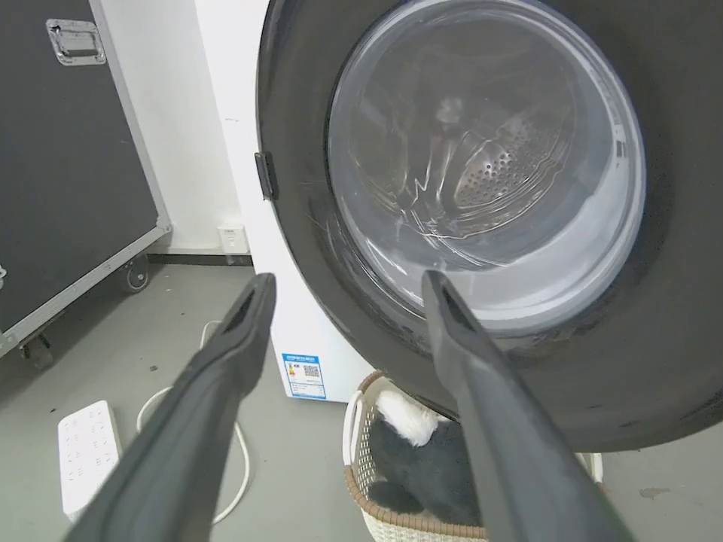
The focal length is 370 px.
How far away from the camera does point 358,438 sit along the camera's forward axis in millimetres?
505

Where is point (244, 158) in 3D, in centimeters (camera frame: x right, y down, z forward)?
(-15.3, -14.7, 47.2)

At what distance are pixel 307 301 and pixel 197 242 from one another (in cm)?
83.2

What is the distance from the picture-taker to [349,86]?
0.421 metres

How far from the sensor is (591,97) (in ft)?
1.240

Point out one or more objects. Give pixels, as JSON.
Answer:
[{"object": "bulging clear glass bowl", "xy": [481, 166]}]

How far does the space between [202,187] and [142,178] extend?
0.580ft

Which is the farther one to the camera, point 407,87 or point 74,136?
point 74,136

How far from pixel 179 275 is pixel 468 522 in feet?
3.693

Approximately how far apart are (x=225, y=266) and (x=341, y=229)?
2.922ft

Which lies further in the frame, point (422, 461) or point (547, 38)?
point (422, 461)

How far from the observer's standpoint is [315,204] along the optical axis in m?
0.467

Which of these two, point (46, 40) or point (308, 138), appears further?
point (46, 40)

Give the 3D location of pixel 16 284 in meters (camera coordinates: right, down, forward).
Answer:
(-0.736, 0.030, 0.749)

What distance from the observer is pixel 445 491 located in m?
0.466

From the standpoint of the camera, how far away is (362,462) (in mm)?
521

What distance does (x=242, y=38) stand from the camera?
40.6cm

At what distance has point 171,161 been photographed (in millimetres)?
1104
